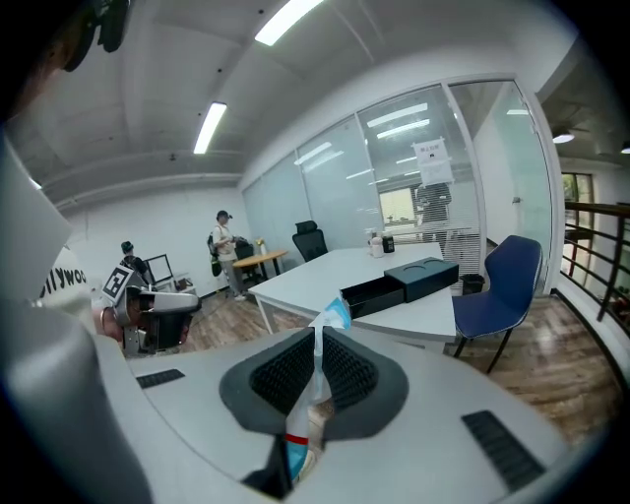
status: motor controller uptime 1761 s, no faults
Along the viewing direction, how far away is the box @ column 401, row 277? 0.45 meters
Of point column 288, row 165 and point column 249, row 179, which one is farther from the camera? point column 249, row 179
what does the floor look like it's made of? it looks like wood or wood-effect planks.
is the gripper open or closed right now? mostly closed, pinching something
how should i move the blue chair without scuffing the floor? lift it by the seat or backrest instead of dragging its legs.
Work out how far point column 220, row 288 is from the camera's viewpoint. 3.09 meters
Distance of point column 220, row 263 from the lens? 2.33 meters
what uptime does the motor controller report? the motor controller reports an uptime of 1761 s.
